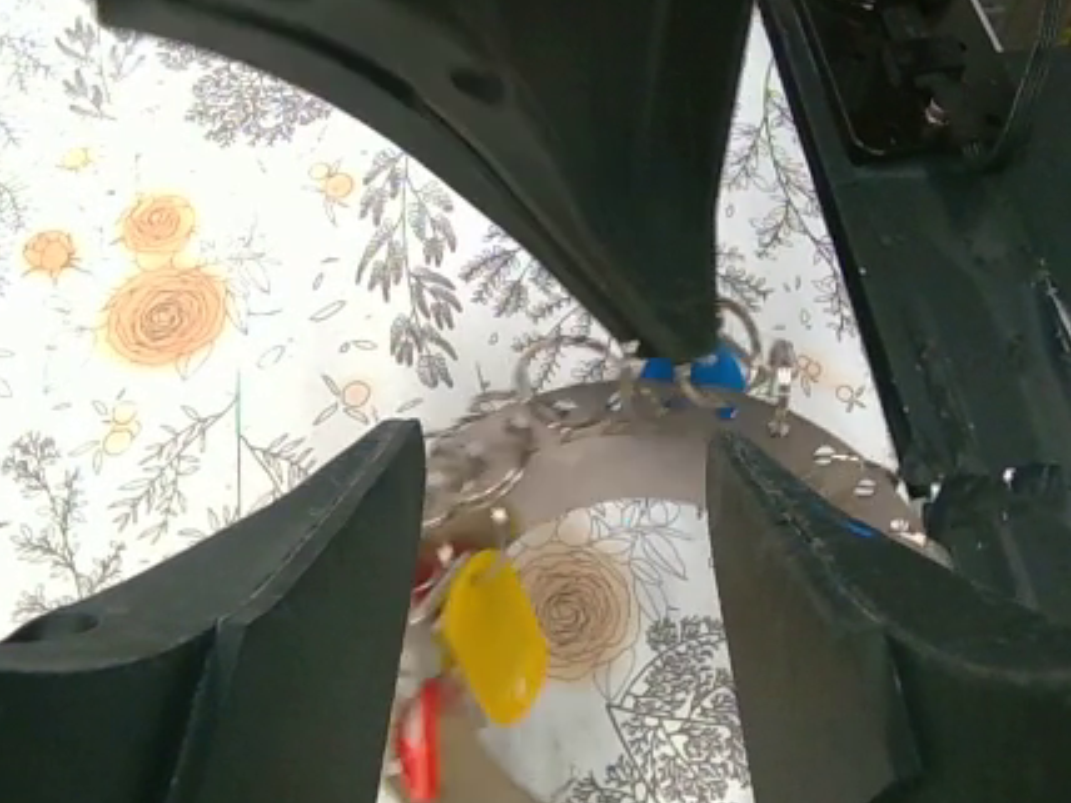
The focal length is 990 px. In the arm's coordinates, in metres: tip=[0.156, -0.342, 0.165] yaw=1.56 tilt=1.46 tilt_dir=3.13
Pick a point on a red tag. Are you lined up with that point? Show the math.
Red tag: pixel (409, 749)
Going straight down, the gripper lands at: (582, 682)
Gap right in the picture ≈ -0.037 m
Gap up in the picture ≈ -0.026 m
Picture right, in the arm's axes = (cos(yaw), sin(yaw)) = (cos(1.56), sin(1.56)) = (0.011, 1.000)
Picture up, in the arm's axes = (-sin(yaw), cos(yaw)) = (-1.000, 0.011)
Move = gap right · picture right + gap up · picture up = -0.037 · (0.011, 1.000) + (-0.026) · (-1.000, 0.011) = (0.026, -0.037) m
Goal = tip + move = (0.156, -0.342) + (0.026, -0.037) = (0.182, -0.379) m
Length of the move = √(0.026² + (-0.037)²) = 0.045 m
Lined up (within 0.02 m)? 0.045 ≥ 0.02, so no
